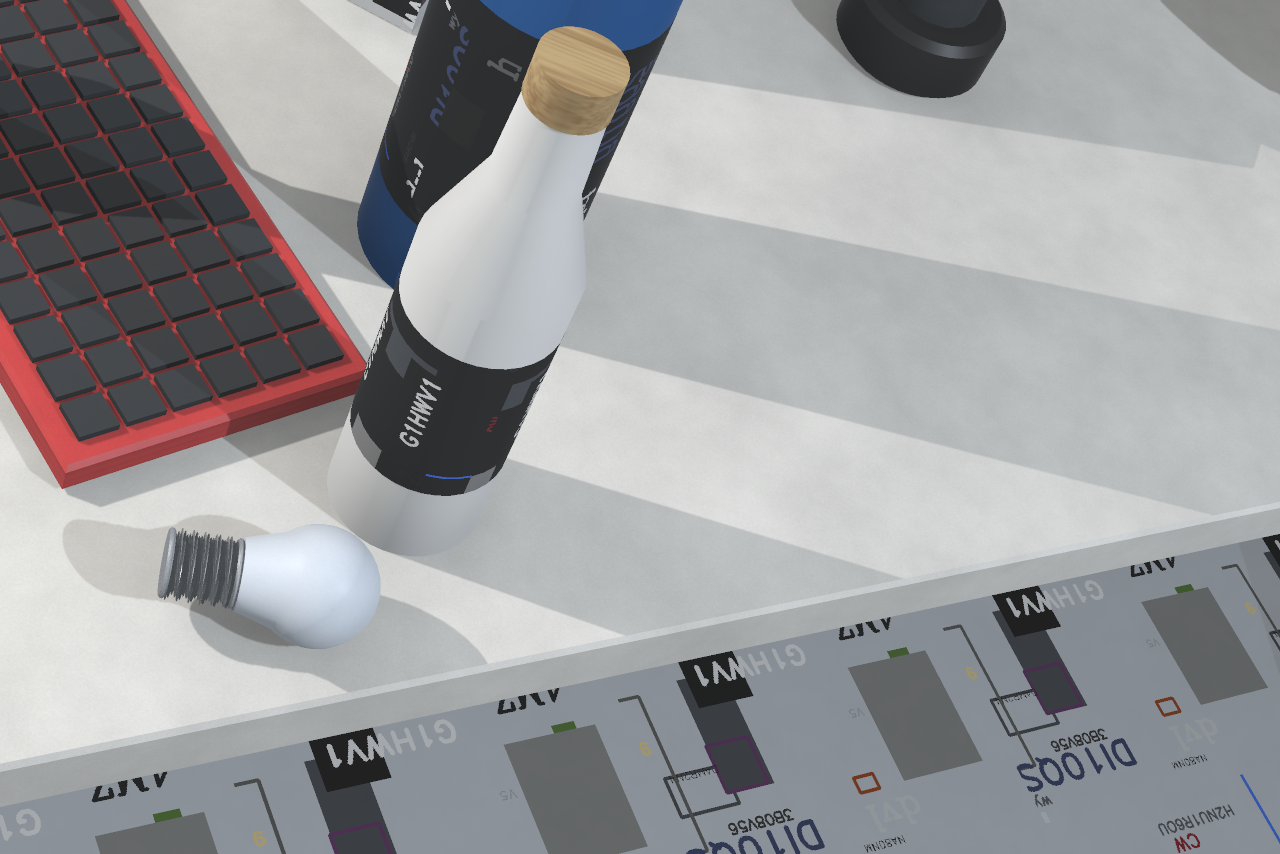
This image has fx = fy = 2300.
the bulb at (280, 580) distance to camera - 79.1 centimetres.
lens-to-bottle at (478, 312) distance - 75.3 centimetres.
viewer distance to pixel (1006, 186) - 109.9 centimetres.
viewer distance to pixel (324, 743) - 182.1 centimetres.
pixel (212, 225) or pixel (1268, 711) in front - Pixel (212, 225).
